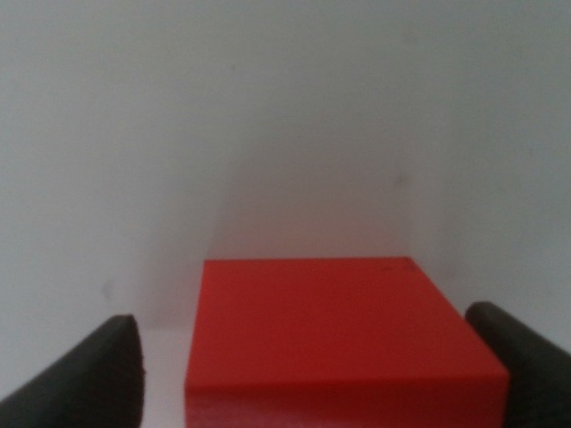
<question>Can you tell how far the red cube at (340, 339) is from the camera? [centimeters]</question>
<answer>9.7 centimeters.</answer>
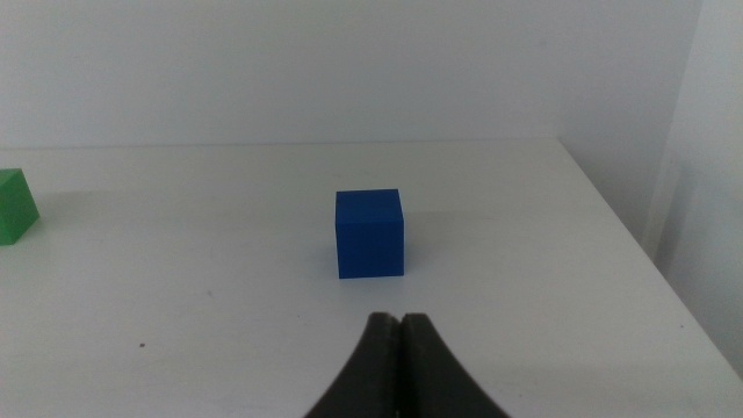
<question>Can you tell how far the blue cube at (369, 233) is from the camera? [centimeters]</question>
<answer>38.3 centimeters.</answer>
